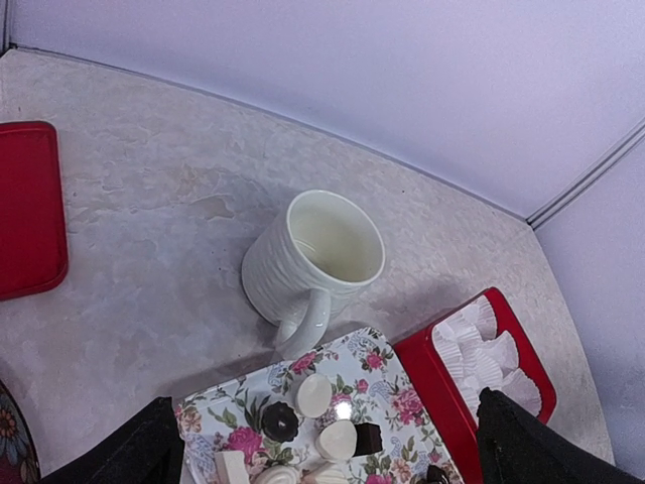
Query: What is the range offset of pixel <114, 215> behind pixel <50, 434>?
Result: 11.4 cm
Query: Find the real distance, not the image one, between pixel <50, 434> and the red lid at <30, 207>.
Result: 18.0 cm
Query: Which sits in front relative to the camera, pixel <186, 107> or the red lid at <30, 207>?
Result: the red lid at <30, 207>
Query: Let me know the depth of pixel <252, 130>.
Result: 43.3 cm
Query: Could you check which is nearer to the camera, pixel <391, 146> or pixel <210, 47>?
Result: pixel <210, 47>
Query: How far back from the lens is pixel <384, 352>?
Result: 33.0 cm
Query: What is the distance between pixel <391, 146> and pixel <186, 107>, measured point to point?
Result: 35.2 cm
